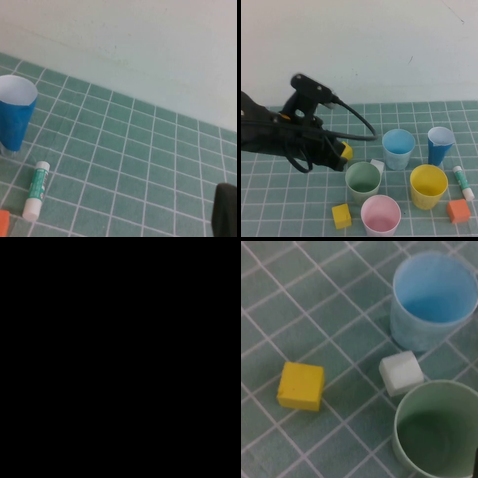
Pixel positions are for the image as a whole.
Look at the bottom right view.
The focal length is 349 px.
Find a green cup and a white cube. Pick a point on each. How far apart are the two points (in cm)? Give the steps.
Green cup: at (444, 427), depth ≈ 33.7 cm
White cube: at (400, 373), depth ≈ 33.4 cm
Gap in the image plane ≈ 6.7 cm
Depth gap = 33.7 − 33.4 = 0.3 cm
Total distance = √(gap in the image plane² + depth gap²) = √(6.7² + 0.3²) = 6.7 cm
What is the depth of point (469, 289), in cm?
32.4
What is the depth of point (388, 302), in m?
0.407
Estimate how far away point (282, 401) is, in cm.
32.5
